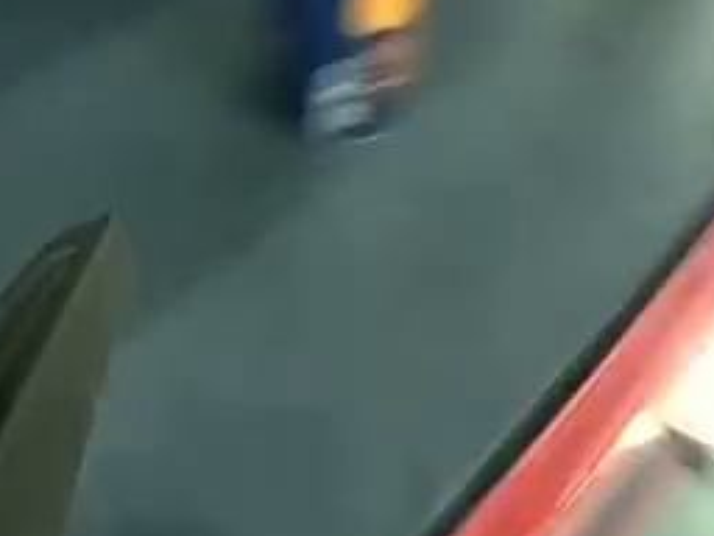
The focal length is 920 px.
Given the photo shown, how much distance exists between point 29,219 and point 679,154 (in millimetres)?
291

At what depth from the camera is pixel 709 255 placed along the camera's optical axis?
38.9cm

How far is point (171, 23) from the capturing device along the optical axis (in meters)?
0.474

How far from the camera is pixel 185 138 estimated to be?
426 millimetres

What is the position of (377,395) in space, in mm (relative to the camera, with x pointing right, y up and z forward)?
(8, -49, 347)

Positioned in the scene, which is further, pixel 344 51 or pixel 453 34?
pixel 453 34

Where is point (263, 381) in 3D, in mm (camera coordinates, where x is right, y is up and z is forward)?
(-35, -44, 351)

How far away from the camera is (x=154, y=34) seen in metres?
0.468

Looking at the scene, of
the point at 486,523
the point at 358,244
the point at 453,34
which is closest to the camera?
the point at 486,523

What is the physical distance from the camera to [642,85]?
0.448 metres

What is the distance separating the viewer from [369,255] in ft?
1.267

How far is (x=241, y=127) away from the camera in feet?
1.414

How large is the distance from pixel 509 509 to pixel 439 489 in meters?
0.026

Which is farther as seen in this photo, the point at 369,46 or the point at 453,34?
the point at 453,34

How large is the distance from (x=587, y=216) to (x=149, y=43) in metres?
0.233

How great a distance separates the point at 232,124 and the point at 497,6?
16.0 cm

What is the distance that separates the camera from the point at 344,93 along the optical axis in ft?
1.281

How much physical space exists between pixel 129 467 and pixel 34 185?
146 mm

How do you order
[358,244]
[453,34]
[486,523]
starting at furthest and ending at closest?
[453,34] > [358,244] > [486,523]

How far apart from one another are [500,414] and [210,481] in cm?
10.9

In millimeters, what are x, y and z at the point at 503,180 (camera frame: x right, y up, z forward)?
(66, 39, 410)

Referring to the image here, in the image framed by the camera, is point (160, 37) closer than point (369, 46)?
No

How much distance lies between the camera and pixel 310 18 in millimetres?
364
